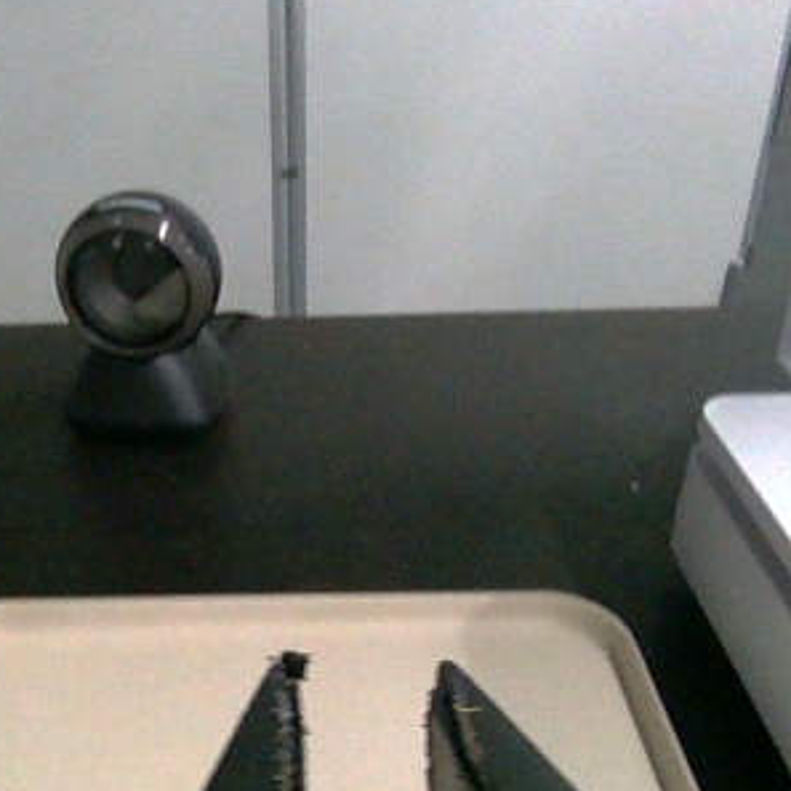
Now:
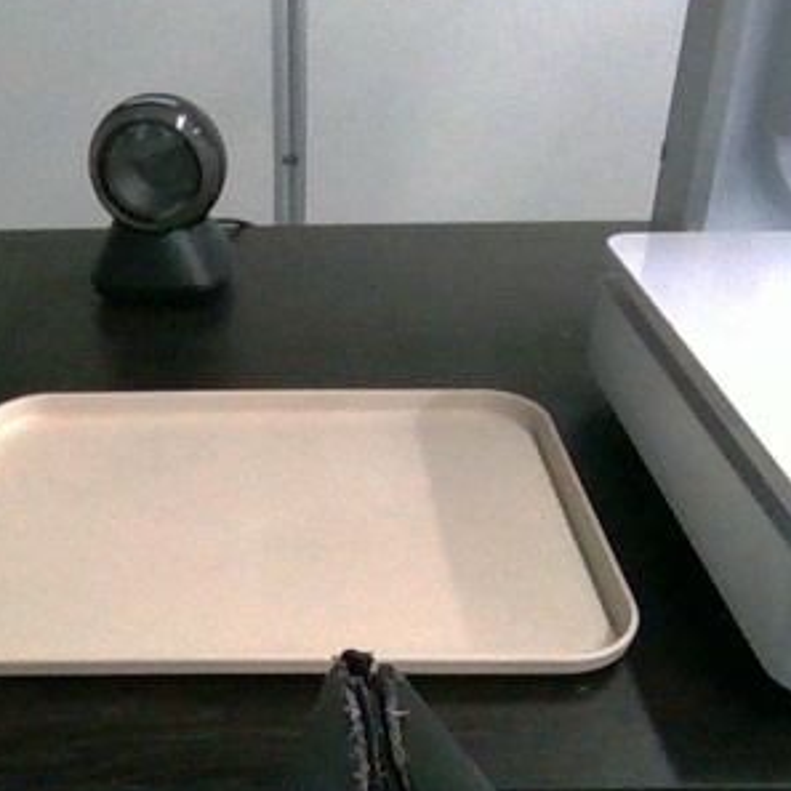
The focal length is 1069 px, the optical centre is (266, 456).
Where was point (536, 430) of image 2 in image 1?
[616, 653]
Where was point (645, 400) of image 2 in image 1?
[768, 648]
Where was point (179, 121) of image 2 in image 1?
[162, 228]
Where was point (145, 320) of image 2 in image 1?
[128, 465]
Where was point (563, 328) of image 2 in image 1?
[630, 475]
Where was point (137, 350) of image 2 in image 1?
[118, 511]
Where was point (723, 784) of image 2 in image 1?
out of view
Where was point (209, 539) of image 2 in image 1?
out of view
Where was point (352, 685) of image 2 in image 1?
on the gripper
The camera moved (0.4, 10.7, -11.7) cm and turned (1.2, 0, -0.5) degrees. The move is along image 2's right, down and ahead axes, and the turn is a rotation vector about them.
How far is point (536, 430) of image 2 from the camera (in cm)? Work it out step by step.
Match in image 1: (616, 653)
Lens distortion: small
With the camera's turn undone = (616, 653) rotated by (-1.2, 0, 0.5) degrees = (616, 679)
Shift in y = 679 − 430 = 249 px
Pixels from centre = 679 − 456 = 223 px
Depth = (focal length × move down − pixels from centre × move ahead) ÷ shift = (1069 × 10.7 − 223 × (-11.7)) ÷ 249 = (11438.3 − (-2609.1)) ÷ 249 = 14047.4 ÷ 249 = 56.4 cm
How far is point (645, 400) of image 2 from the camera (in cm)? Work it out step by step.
Match in image 1: (768, 648)
Lens distortion: small
With the camera's turn undone = (768, 648) rotated by (-1.2, 0, 0.5) degrees = (768, 676)
Shift in y = 676 − 400 = 276 px
Pixels from centre = 676 − 456 = 220 px
Depth = (focal length × move down − pixels from centre × move ahead) ÷ shift = (1069 × 10.7 − 220 × (-11.7)) ÷ 276 = (11438.3 − (-2574)) ÷ 276 = 14012.3 ÷ 276 = 50.8 cm
